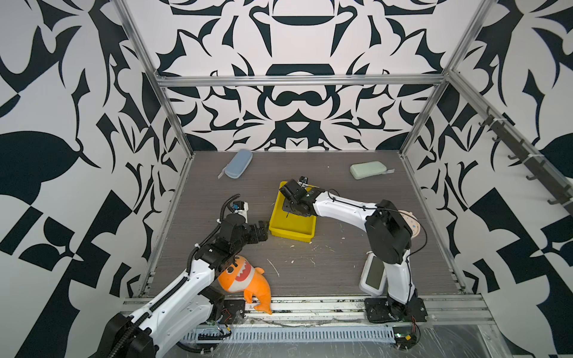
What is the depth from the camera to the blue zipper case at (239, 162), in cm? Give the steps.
Edge pixels: (228, 176), (250, 149)
Real size ≈ 18.7 cm
Apparent size = √((250 - 228)² + (176 - 149)²) = 35 px
Focal length ≈ 230 px
Distance from the camera = focal length × real size / apparent size = 230 × 18.7 / 35 = 122.9 cm
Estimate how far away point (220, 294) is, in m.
0.678
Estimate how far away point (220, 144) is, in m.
1.247
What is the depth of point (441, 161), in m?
0.994
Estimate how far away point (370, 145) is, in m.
1.258
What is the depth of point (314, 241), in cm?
91.4
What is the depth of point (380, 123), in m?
1.150
